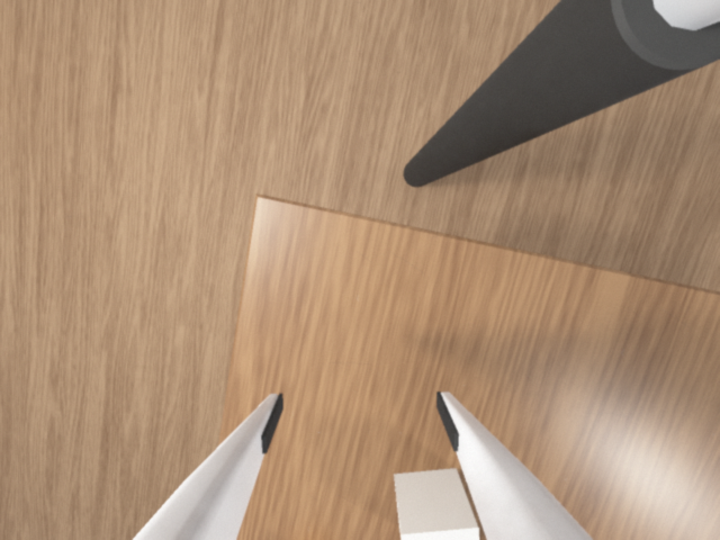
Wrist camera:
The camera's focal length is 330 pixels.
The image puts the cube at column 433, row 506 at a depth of 22.0 centimetres.
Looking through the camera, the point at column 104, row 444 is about 122.3 centimetres away.
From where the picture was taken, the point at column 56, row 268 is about 110.6 centimetres away.
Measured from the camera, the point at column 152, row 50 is 98.8 centimetres away.
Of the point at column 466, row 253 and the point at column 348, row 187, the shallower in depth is the point at column 466, row 253.
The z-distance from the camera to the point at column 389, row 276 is 22.4 centimetres.
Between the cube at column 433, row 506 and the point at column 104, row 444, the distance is 150.7 centimetres.
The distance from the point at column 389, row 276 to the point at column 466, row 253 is 5.4 centimetres.
